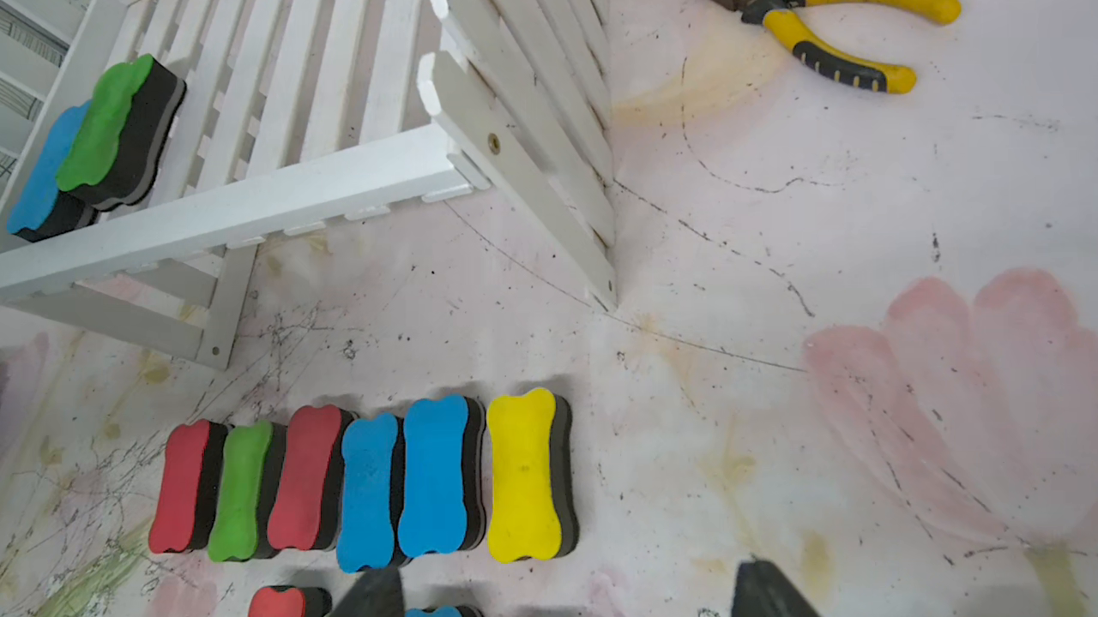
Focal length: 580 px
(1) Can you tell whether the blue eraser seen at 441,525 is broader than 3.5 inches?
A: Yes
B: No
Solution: B
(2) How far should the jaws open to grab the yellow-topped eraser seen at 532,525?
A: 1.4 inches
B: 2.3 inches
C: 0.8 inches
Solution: A
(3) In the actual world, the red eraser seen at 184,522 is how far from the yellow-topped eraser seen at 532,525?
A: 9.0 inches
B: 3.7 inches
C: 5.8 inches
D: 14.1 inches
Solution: A
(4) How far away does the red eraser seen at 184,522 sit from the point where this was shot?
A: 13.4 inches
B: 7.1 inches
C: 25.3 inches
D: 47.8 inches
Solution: A
